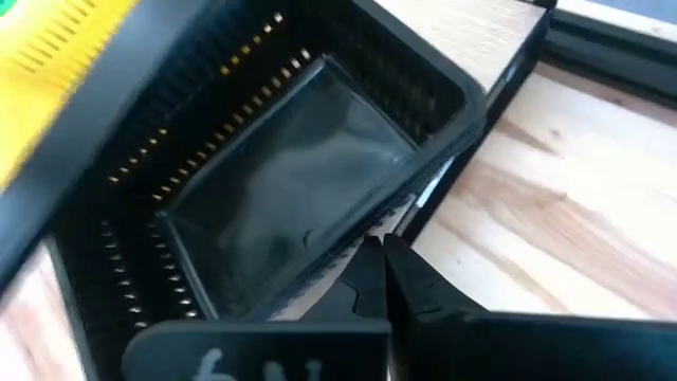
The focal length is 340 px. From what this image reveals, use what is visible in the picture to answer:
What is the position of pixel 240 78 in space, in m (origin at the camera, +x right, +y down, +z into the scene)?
(-0.057, -0.062, 0.187)

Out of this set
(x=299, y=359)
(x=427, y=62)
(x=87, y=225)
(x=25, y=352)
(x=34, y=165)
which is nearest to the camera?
(x=299, y=359)

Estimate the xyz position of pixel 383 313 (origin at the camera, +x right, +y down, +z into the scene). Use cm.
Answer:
(0.7, 2.2, 6.1)

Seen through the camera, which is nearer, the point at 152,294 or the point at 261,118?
the point at 152,294

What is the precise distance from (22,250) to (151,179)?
72 millimetres

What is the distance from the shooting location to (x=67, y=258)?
14.0cm

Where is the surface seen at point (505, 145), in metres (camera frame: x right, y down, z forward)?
(0.092, -0.027, 0.194)

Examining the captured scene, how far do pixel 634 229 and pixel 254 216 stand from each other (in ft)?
0.648

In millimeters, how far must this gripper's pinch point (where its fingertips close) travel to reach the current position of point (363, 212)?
14

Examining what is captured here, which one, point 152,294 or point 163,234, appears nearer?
point 152,294

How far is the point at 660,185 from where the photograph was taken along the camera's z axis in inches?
6.44

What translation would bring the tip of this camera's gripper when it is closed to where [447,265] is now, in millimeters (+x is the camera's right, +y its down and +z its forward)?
(47, 22, 80)

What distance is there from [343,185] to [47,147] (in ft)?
0.433

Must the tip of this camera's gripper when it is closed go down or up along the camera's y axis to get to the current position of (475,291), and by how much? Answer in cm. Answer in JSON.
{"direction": "down", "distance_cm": 3.4}

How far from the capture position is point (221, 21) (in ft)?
0.509

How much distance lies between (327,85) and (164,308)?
0.485ft

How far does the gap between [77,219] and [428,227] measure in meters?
0.179

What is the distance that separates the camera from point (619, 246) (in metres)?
0.164

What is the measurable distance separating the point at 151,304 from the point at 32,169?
75 mm

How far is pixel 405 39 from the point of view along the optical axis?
0.374ft

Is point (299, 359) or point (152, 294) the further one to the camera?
point (152, 294)

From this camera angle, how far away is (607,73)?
6.99 inches

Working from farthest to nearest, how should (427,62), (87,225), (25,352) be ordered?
(25,352) > (87,225) > (427,62)

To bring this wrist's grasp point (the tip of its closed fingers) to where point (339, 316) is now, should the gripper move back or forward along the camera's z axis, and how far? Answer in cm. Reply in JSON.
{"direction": "back", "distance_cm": 5.1}

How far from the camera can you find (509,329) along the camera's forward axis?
0.037 m

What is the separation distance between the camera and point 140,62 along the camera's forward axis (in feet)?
0.450

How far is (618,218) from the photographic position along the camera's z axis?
167mm
